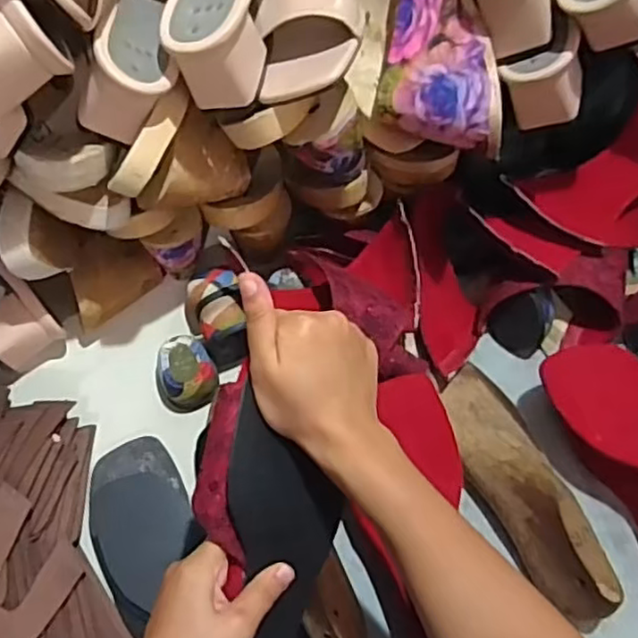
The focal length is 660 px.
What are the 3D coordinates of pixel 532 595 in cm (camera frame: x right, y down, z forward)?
(10.9, 14.6, 35.0)

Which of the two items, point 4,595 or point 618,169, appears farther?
point 618,169

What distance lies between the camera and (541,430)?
0.62 meters

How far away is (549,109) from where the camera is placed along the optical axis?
0.54 metres

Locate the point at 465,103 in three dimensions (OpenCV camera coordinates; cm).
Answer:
(10.0, -15.2, 50.1)

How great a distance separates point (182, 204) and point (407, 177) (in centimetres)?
20.0

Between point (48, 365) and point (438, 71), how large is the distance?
1.350 feet

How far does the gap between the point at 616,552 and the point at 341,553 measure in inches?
9.30

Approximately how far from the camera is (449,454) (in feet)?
1.81

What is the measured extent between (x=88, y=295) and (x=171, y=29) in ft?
0.81

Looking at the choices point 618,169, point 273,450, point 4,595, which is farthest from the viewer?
point 618,169

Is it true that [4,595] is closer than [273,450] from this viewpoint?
No

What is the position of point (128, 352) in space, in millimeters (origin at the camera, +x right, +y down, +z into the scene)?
(-182, 33, 605)

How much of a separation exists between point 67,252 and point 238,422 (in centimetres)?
25.2

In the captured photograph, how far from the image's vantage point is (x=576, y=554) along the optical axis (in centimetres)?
50.7

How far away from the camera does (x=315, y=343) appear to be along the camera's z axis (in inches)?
14.60

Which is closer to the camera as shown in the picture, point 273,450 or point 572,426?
point 273,450

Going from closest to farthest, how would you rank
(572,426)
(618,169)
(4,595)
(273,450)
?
(273,450) → (4,595) → (572,426) → (618,169)

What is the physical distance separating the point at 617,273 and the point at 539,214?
8.8 centimetres

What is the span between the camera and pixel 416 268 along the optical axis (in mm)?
599

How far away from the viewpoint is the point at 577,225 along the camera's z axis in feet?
2.08

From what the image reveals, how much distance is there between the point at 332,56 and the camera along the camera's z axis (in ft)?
1.50

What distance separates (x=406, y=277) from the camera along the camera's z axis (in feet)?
1.98
